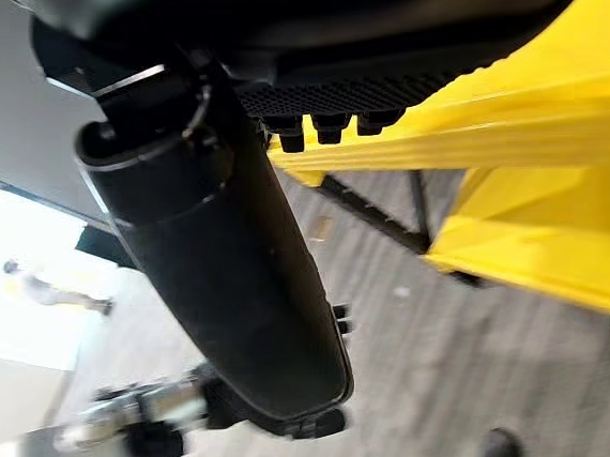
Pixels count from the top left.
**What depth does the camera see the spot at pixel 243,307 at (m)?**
0.071

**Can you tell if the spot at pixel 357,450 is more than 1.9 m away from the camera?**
no

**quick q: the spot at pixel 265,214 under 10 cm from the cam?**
yes

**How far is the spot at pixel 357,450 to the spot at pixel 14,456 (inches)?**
30.2

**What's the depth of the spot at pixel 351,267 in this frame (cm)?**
106.5

